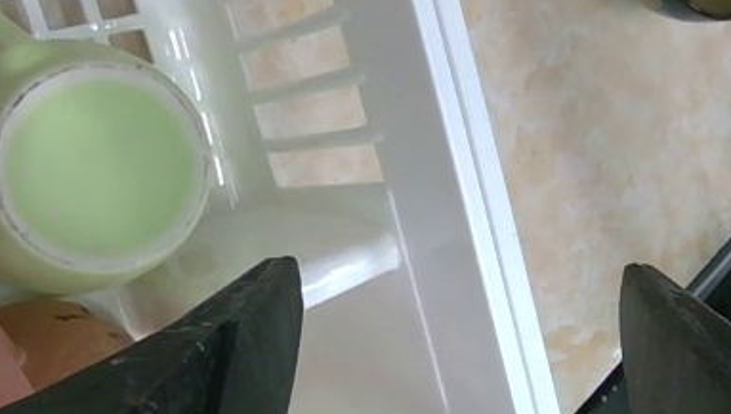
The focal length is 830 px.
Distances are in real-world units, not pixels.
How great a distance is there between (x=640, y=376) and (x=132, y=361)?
0.077 meters

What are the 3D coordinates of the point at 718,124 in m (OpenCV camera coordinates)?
(0.237, -0.055, 0.529)

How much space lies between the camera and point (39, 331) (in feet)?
0.867

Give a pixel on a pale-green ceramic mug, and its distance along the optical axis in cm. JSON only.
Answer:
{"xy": [62, 151], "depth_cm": 22.1}

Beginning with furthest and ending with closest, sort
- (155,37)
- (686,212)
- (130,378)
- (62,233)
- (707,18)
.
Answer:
(686,212)
(707,18)
(155,37)
(62,233)
(130,378)

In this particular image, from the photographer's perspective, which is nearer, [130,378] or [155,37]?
[130,378]

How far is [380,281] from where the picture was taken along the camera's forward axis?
0.294m

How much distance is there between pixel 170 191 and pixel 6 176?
1.61 inches

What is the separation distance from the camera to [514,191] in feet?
1.451

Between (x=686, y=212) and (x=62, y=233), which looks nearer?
(x=62, y=233)

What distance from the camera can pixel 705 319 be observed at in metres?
0.109

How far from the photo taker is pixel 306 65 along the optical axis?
310mm

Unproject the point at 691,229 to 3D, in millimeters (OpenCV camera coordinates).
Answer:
(212, 15, 517)

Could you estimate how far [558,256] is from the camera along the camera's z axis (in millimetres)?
458

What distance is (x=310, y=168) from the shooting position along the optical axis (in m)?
0.324

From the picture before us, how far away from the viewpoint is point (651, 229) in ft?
1.632

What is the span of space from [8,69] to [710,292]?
446 mm

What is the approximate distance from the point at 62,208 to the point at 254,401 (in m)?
0.122
